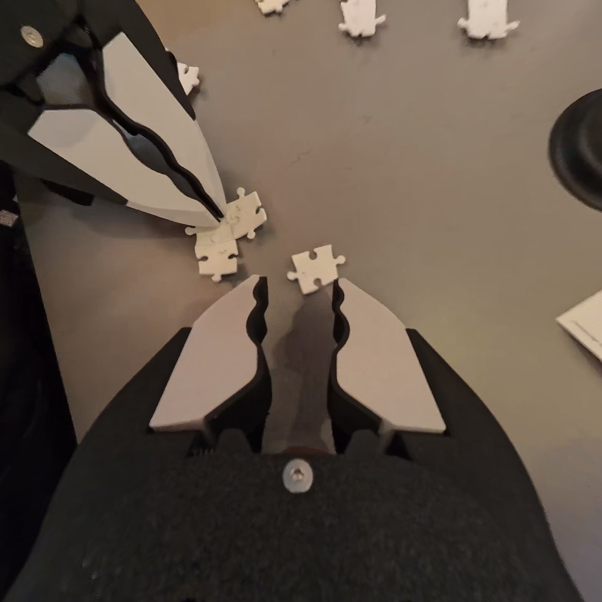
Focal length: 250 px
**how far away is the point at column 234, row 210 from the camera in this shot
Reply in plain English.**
The distance from the camera to the point at column 234, row 210 is 182 millimetres.

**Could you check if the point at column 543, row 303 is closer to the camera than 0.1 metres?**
No

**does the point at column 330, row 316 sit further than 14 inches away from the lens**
No

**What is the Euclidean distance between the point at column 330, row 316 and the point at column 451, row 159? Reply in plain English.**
Going straight from the point at column 330, row 316 to the point at column 451, row 159 covers 136 millimetres.

